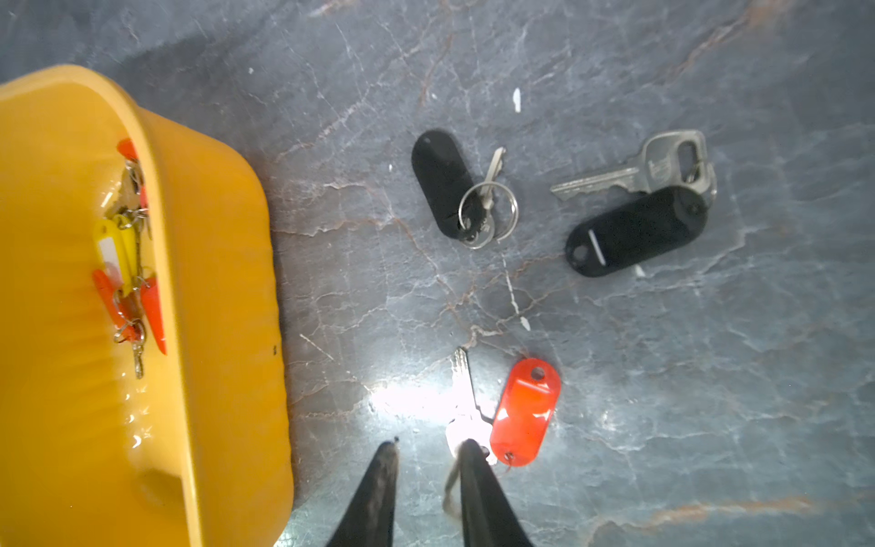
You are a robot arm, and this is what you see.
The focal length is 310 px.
[request] Left or right: which direction should I push the shallow mustard-yellow plastic storage box at pixel (156,460) to close its gap with the photo's centre line?
A) right
B) left
[reply] A
[request] Would the shallow mustard-yellow plastic storage box at pixel (156,460) mostly fit inside a crop of the image's left half?
A) yes
B) no
[reply] A
